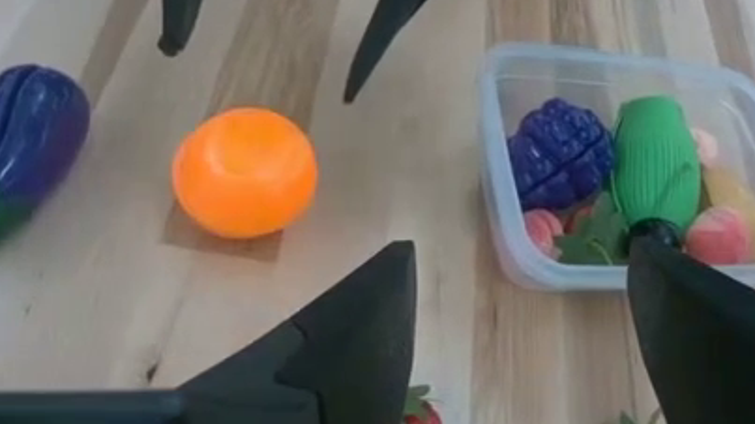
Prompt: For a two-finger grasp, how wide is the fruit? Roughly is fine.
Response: 0.05 metres wide.

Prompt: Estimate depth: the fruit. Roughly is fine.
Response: 0.22 metres from the camera.

